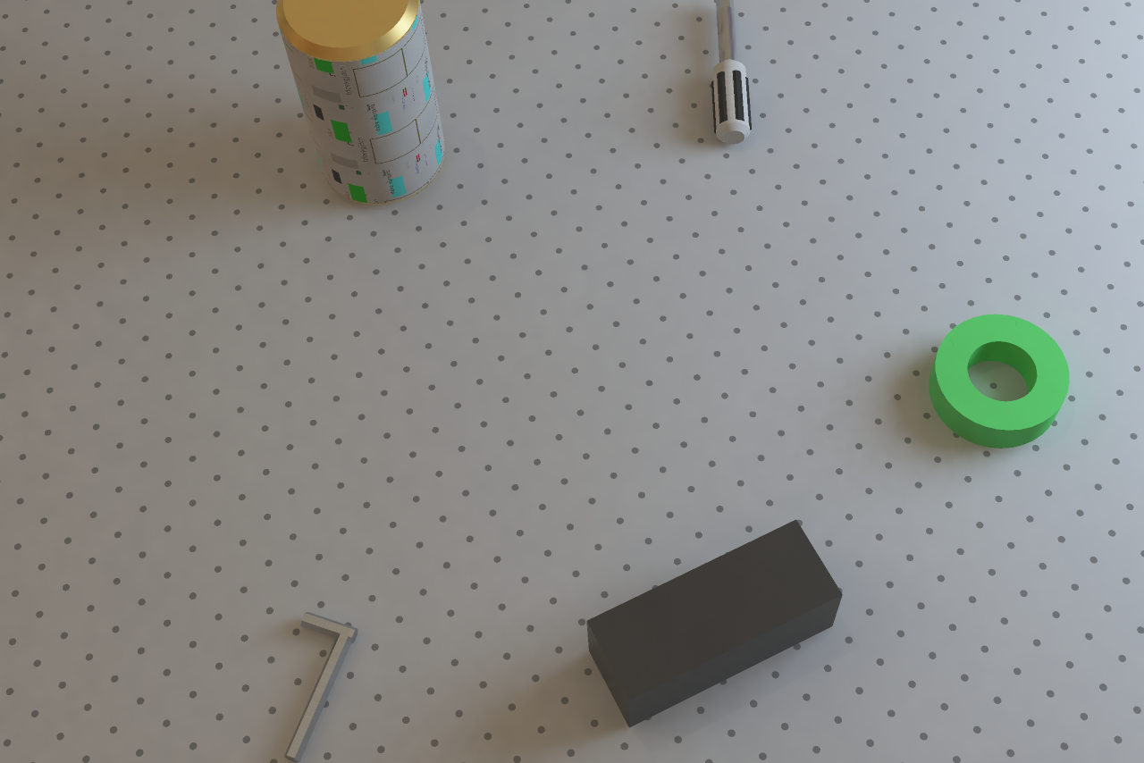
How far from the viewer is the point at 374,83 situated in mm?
739

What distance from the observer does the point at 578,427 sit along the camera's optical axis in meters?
0.762

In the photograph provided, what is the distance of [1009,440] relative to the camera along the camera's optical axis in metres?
0.742

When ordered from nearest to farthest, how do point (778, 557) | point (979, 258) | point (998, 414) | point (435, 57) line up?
point (778, 557) < point (998, 414) < point (979, 258) < point (435, 57)

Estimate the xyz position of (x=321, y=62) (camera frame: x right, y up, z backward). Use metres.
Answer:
(-0.114, 0.145, -0.725)

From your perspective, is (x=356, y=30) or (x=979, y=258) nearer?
(x=356, y=30)

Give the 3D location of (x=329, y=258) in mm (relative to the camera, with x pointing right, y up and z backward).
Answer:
(-123, 62, -812)

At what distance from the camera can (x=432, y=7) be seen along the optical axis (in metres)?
0.888

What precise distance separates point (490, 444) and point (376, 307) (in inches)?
3.80

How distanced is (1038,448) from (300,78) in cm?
38.6

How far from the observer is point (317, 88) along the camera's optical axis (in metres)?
0.745

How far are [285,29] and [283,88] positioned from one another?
13.8 cm

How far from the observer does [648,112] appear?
84.9 cm

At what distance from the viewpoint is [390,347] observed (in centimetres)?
78.6

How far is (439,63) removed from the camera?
86.9 centimetres

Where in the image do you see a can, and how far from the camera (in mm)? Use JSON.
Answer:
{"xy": [365, 94], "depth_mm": 744}

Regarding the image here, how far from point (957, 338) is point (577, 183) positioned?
210 mm

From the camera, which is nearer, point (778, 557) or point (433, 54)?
point (778, 557)
